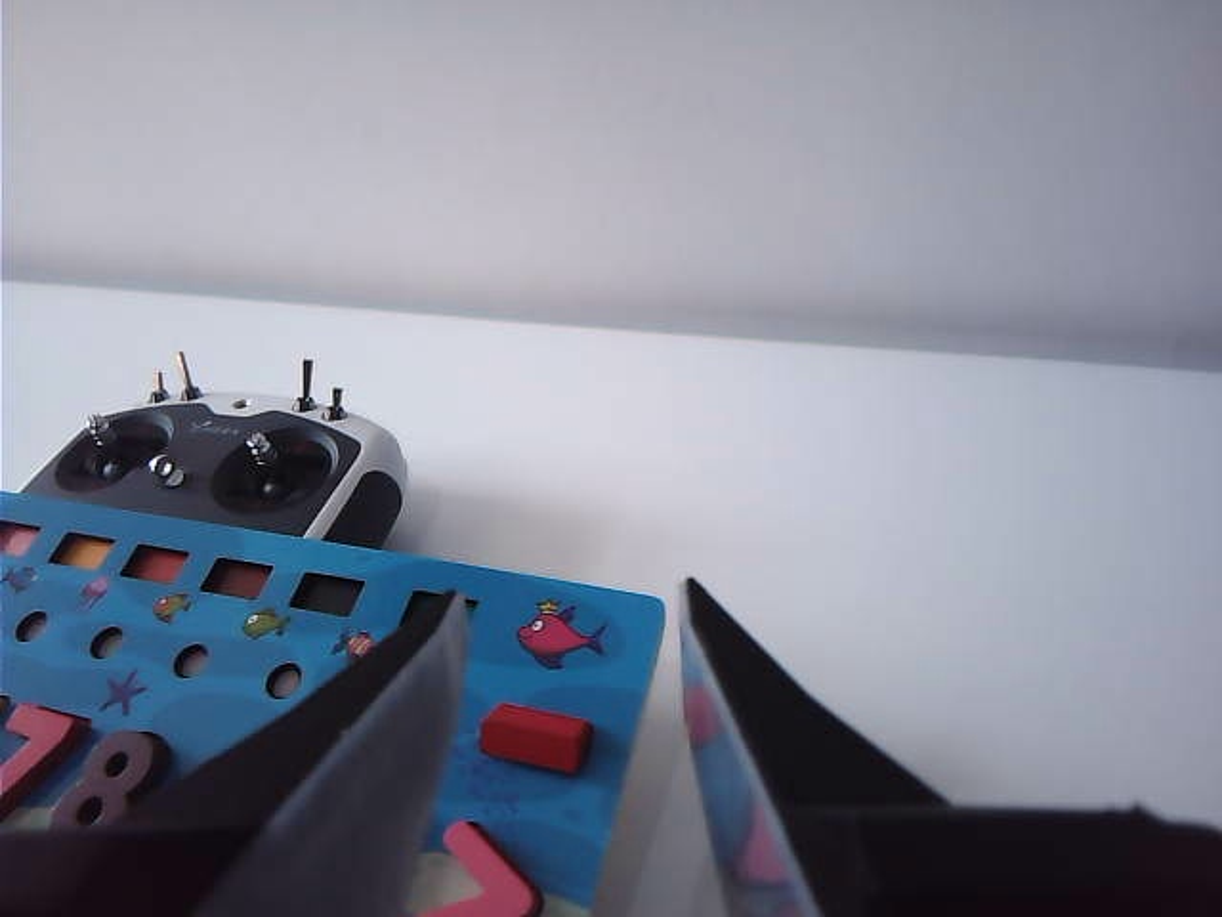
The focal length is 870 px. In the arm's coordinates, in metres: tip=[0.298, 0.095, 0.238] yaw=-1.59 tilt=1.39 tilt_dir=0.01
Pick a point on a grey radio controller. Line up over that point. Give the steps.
Grey radio controller: at (220, 469)
Spot straight below the gripper: below the image
Gap right in the image ≈ -0.176 m
Gap up in the image ≈ 0.205 m
Image right, in the arm's axes = (cos(yaw), sin(yaw)) = (cos(-1.59), sin(-1.59)) = (-0.019, -1.000)
Image up, in the arm's axes = (-sin(yaw), cos(yaw)) = (1.000, -0.019)
Move = gap right * image right + gap up * image up = -0.176 * (-0.019, -1.000) + 0.205 * (1.000, -0.019) = (0.208, 0.172) m
Goal = tip + move = (0.298, 0.095) + (0.208, 0.172) = (0.506, 0.267) m
Distance to move = sqrt(0.208^2 + 0.172^2) = 0.270 m
Lined up before moving (within 0.02 m)? 0.270 >= 0.02, so no
